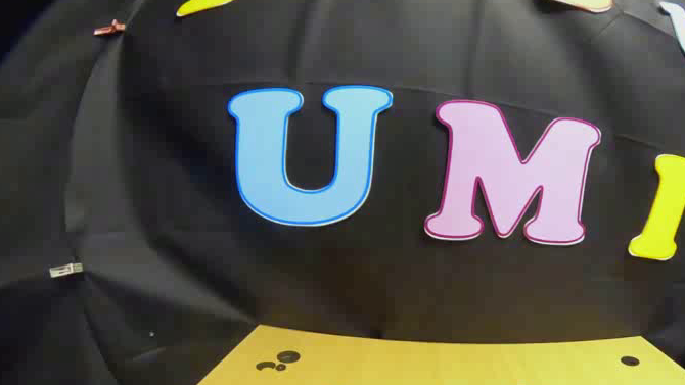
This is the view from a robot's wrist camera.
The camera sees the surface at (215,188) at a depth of 0.71 m.
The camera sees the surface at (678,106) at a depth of 0.45 m.
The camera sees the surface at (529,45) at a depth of 0.54 m.
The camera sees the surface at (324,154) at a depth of 0.65 m.
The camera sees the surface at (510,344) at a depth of 0.65 m.
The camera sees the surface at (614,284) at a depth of 0.56 m.
